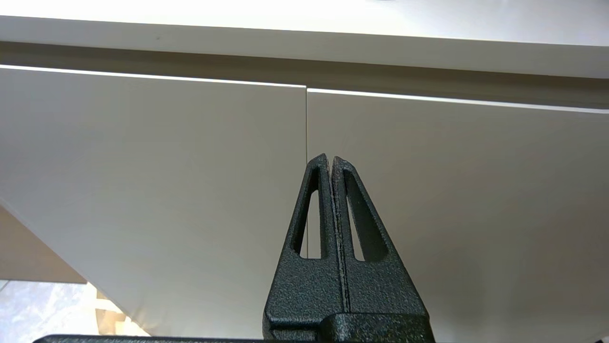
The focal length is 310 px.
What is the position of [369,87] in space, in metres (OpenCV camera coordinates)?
(0.056, -0.078, 0.270)

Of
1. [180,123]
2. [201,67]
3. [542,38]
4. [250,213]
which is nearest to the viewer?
[542,38]

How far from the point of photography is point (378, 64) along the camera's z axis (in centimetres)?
25.9

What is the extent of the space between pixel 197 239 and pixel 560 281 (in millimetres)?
520

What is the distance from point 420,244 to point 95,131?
1.362 feet

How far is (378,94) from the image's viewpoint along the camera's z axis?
0.268 m

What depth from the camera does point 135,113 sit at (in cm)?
31.8

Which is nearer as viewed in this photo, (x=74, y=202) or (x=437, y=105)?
(x=437, y=105)

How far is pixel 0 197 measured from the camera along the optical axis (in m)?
0.479

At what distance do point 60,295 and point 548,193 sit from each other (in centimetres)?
140.1

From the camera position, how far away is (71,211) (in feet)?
1.566

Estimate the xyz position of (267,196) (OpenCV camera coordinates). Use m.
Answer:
(-0.046, 0.025, 0.381)

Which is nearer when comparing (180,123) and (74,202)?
(180,123)

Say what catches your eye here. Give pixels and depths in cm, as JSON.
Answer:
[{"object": "cabinet doors", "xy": [191, 190], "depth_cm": 39.4}]

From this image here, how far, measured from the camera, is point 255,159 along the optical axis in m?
0.339

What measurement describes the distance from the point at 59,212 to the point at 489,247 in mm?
632

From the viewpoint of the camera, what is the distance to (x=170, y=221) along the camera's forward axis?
453 millimetres

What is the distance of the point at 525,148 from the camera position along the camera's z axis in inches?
11.03
